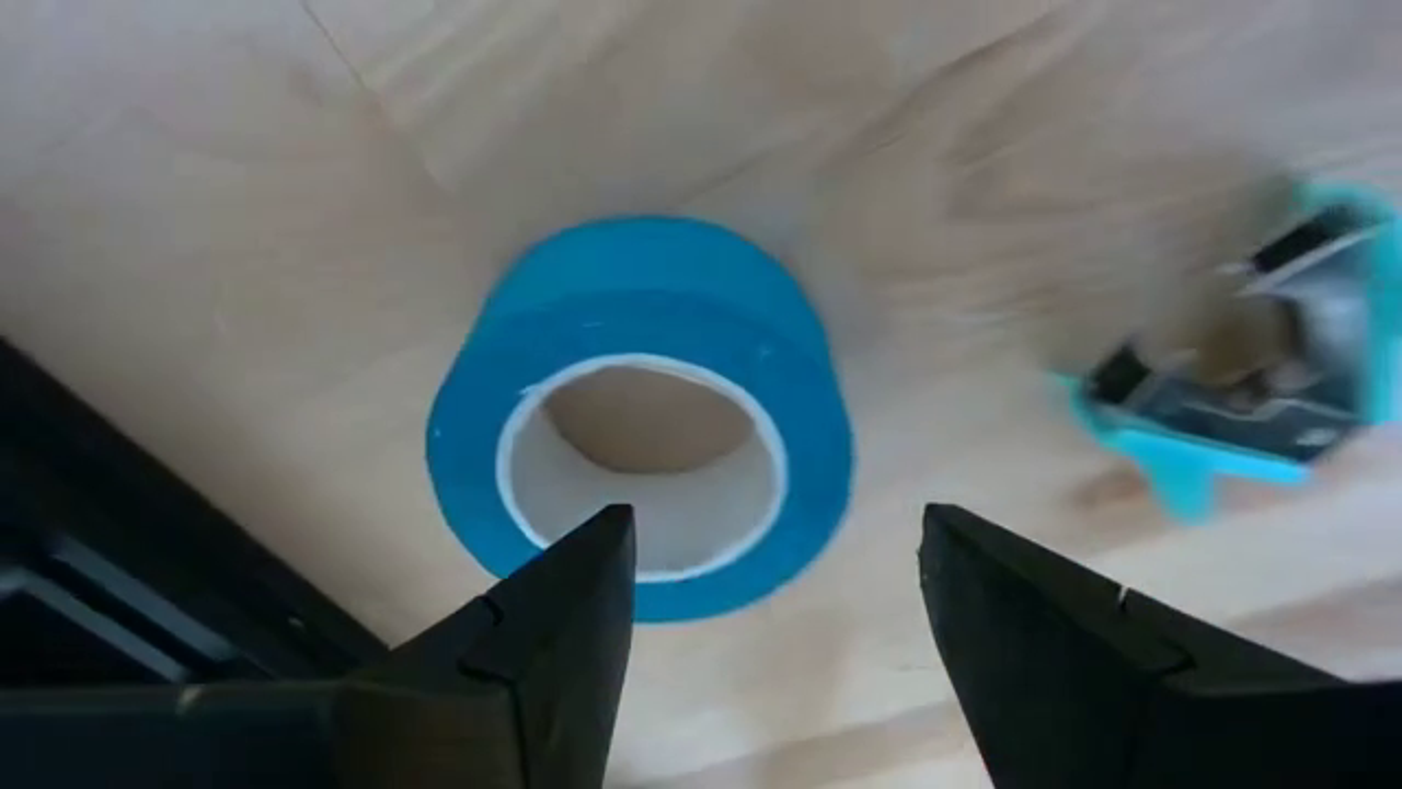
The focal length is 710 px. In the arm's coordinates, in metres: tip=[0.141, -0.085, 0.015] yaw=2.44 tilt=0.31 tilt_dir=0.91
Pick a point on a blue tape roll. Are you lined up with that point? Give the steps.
Blue tape roll: at (649, 288)
Where the gripper would land: (772, 526)
Error right in the picture ≈ -0.016 m
Error up in the picture ≈ 0.041 m
Picture right, in the arm's axes = (cos(yaw), sin(yaw)) = (cos(2.44), sin(2.44)) = (-0.764, 0.645)
Picture up, in the arm's axes = (-sin(yaw), cos(yaw)) = (-0.645, -0.764)
Move = error right * picture right + error up * picture up = -0.016 * (-0.764, 0.645) + 0.041 * (-0.645, -0.764) = (-0.014, -0.042) m
Goal = tip + move = (0.141, -0.085) + (-0.014, -0.042) = (0.127, -0.127) m
Length of the move = sqrt((-0.014)^2 + (-0.042)^2) = 0.044 m
Lined up (within 0.02 m)? 0.044 >= 0.02, so no
